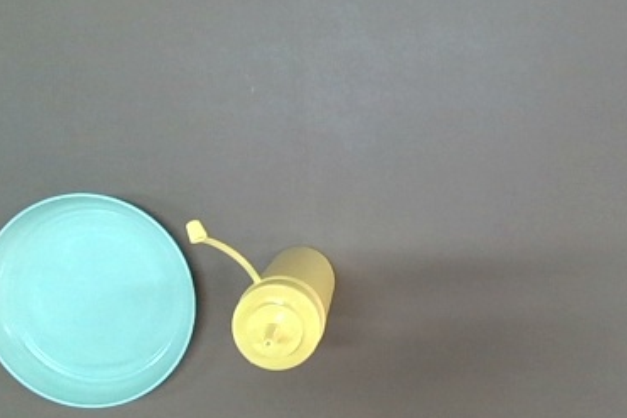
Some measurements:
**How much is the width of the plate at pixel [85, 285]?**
0.198 meters

